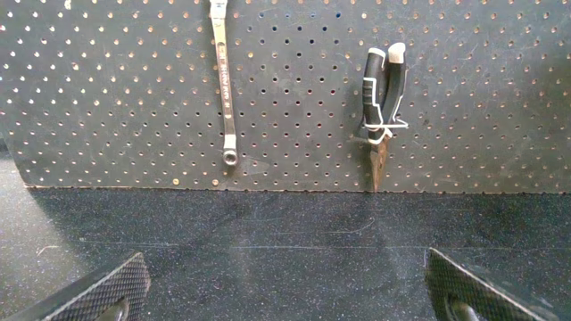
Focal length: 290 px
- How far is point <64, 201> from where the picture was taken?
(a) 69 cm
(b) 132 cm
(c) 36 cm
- (c) 36 cm
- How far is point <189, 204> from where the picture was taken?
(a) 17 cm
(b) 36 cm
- (b) 36 cm
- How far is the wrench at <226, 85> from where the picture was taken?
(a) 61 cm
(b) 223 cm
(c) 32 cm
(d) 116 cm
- (c) 32 cm
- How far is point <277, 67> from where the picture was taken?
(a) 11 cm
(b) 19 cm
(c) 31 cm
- (c) 31 cm
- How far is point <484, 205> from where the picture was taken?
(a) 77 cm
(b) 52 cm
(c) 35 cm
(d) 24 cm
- (c) 35 cm
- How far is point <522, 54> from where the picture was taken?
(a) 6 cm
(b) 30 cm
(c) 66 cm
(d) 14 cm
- (b) 30 cm
